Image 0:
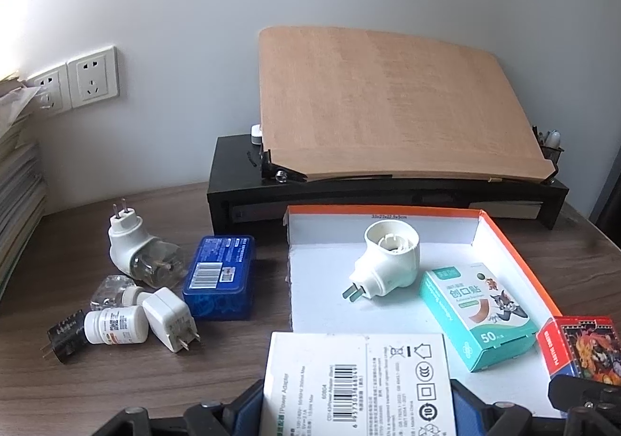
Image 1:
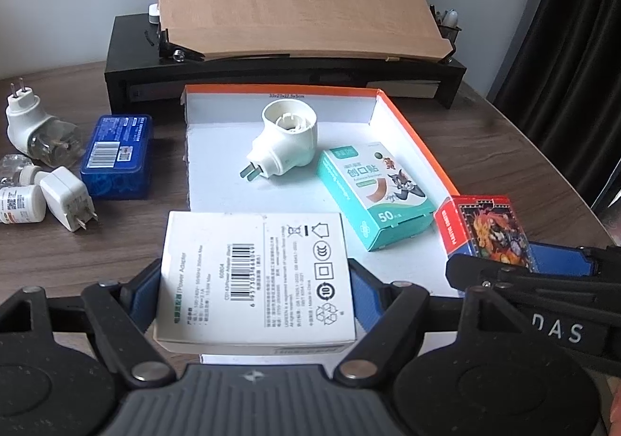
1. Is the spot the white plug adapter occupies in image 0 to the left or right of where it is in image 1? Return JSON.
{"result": "right"}
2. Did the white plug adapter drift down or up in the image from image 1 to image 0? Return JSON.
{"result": "down"}
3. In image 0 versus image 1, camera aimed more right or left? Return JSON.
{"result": "left"}
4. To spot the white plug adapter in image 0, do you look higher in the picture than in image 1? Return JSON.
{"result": "no"}
